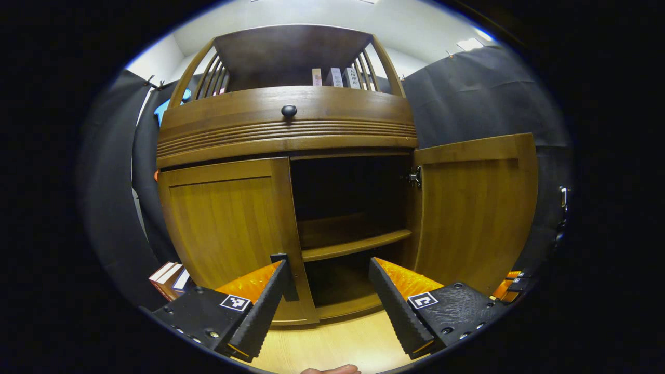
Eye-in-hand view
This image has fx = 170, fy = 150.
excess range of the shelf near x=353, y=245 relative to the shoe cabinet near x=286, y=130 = 77 mm
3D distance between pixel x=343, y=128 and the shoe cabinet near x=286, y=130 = 101 mm
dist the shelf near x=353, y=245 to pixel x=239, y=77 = 836 mm
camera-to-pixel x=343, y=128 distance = 278 mm
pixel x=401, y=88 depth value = 316 mm
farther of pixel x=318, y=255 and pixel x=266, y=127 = Pixel x=318, y=255
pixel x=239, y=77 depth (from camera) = 483 mm
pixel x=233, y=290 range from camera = 77 mm
